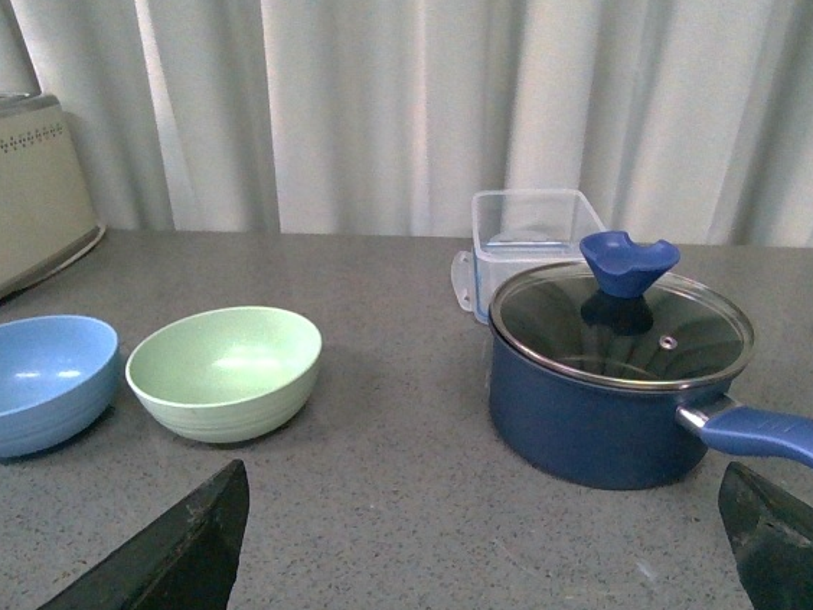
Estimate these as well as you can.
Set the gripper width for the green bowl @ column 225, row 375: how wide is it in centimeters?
Somewhere near 12.5cm.
